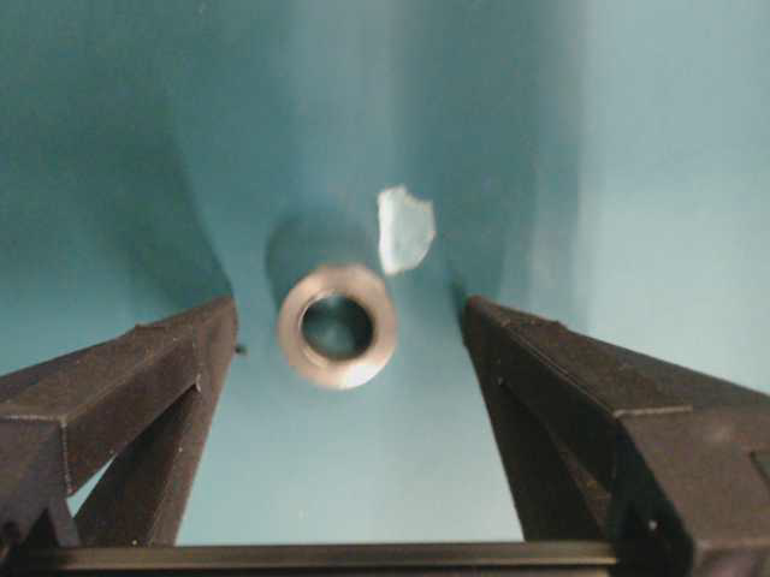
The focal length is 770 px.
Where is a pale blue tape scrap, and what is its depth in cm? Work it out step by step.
Location: (406, 226)
Edge pixels: (406, 187), (407, 269)
Size in pixels = sqrt((407 - 406)**2 + (269 - 187)**2) = 82 px
True size ~ 1.7 cm
Distance from the camera = focal length * true size / size in pixels = 770 * 1.7 / 82 = 16.0 cm
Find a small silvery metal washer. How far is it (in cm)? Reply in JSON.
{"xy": [337, 325], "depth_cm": 15.9}
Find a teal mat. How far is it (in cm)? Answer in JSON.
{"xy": [651, 180], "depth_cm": 15.3}
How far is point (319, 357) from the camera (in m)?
0.15
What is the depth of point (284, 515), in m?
0.17
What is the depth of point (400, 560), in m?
0.07
